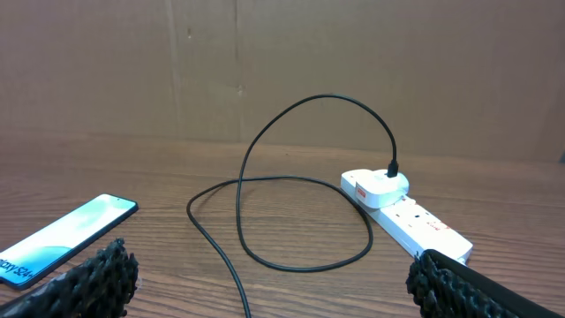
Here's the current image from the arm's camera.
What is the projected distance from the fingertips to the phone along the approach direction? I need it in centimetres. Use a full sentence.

For the fingertips to be even with the phone, the arm must advance 17.0 cm.

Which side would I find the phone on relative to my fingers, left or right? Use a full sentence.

To line up with the phone, the gripper must shift left.

